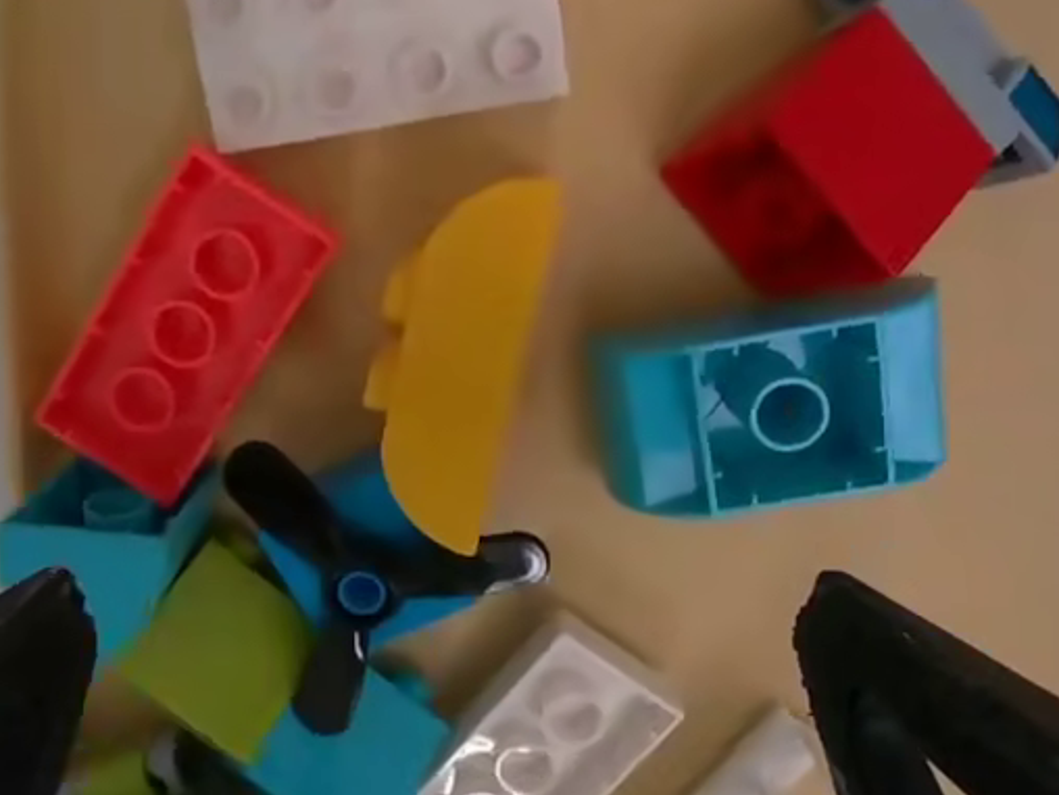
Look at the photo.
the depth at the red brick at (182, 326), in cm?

The red brick at (182, 326) sits about 16.0 cm away.

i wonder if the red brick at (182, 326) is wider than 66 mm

No

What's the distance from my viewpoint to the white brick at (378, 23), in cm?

The camera is 14.6 cm from the white brick at (378, 23).

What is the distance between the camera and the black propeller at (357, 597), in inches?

The black propeller at (357, 597) sits about 6.0 in away.

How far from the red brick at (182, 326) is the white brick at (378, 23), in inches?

I get 2.7 in.

